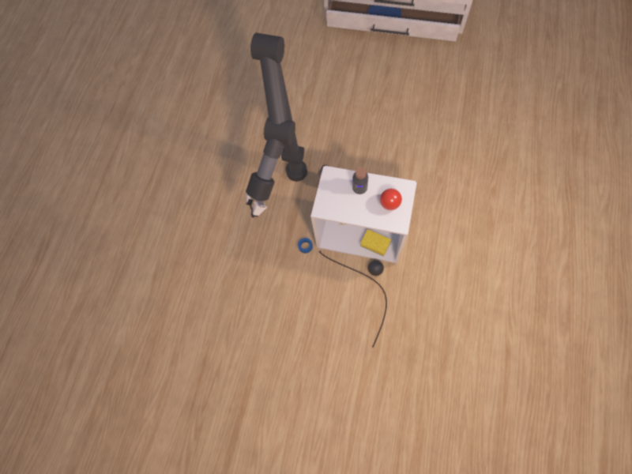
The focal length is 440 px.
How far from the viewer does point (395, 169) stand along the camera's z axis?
5.555 ft

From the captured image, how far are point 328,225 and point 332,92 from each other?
0.613 metres

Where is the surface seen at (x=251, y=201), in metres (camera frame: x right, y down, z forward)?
(-0.190, -0.106, 1.290)

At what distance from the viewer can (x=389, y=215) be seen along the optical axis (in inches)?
51.74

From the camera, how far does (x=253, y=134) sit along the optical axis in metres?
1.795

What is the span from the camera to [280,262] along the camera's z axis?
1590mm

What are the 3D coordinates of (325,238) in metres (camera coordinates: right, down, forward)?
(0.033, 0.004, 1.602)

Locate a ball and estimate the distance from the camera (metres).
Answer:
(375,268), 1.500 metres

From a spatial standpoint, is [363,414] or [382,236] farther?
[382,236]

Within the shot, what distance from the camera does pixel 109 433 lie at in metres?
1.421

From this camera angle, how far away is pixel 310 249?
158.0cm

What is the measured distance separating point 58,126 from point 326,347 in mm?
1485

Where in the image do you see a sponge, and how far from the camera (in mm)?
(375, 242), 1545 mm

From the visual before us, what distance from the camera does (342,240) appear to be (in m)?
1.594

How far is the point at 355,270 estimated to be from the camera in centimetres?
155.5

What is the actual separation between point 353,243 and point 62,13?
1.840 meters

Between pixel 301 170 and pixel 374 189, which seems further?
pixel 301 170

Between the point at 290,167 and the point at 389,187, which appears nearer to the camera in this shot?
the point at 389,187

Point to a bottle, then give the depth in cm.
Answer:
(360, 181), 127.6 cm

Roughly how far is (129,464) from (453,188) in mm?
1456
